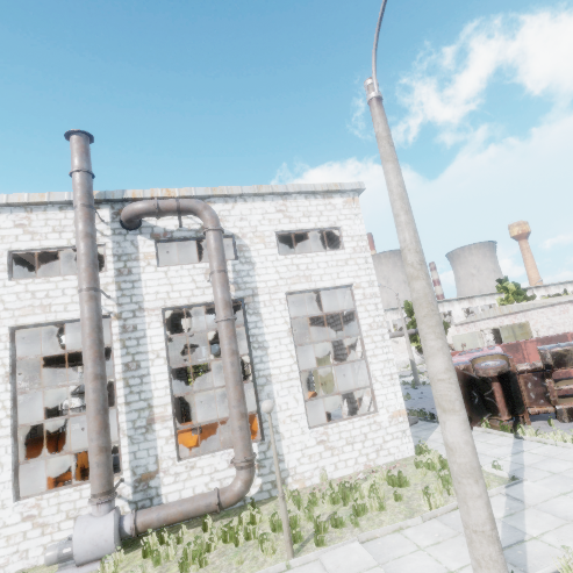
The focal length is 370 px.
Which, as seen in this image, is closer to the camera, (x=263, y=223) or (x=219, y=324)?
(x=219, y=324)

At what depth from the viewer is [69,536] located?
34.4 ft

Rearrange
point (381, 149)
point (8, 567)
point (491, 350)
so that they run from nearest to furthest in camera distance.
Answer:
point (381, 149) → point (8, 567) → point (491, 350)

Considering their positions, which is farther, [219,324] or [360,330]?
[360,330]

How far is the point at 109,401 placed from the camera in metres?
28.0

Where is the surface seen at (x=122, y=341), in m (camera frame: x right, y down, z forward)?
(-5.45, 1.82, 12.85)

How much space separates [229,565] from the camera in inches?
344

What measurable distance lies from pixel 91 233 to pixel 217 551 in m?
9.92

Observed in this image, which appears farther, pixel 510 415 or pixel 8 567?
pixel 510 415

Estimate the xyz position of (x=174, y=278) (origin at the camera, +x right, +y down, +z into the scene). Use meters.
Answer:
(-3.98, -0.31, 13.69)

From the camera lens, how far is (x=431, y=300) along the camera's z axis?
18.8ft

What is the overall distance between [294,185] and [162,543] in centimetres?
1287

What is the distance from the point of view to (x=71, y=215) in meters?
13.4

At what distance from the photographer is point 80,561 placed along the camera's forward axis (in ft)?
33.3

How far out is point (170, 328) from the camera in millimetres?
30376

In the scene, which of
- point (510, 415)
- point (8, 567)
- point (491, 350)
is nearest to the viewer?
point (8, 567)

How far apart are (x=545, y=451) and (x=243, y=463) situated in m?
9.74

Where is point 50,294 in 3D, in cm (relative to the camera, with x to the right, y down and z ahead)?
(-771, 25, 1273)

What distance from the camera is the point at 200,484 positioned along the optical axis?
12.3 metres

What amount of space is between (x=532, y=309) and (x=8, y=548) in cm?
3340

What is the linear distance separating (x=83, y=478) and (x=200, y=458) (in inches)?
224

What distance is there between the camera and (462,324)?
37137 millimetres

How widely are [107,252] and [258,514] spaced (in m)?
9.77
